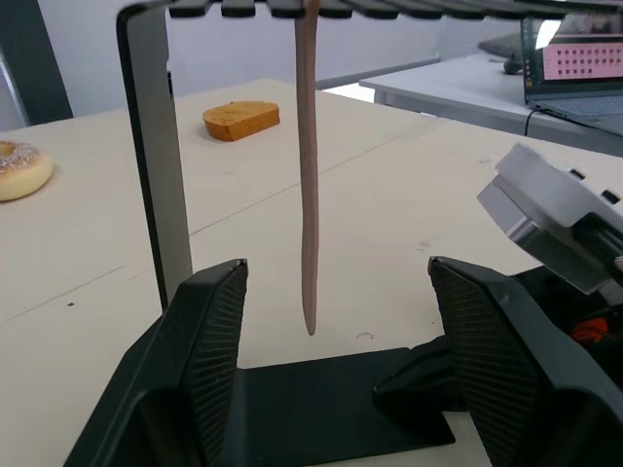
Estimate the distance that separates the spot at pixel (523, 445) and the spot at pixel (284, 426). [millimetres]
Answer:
132
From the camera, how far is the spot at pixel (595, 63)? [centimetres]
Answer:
76.7
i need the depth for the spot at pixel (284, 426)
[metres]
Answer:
0.172
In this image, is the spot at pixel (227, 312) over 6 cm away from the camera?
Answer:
Yep.
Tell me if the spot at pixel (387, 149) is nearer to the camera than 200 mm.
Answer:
Nope.
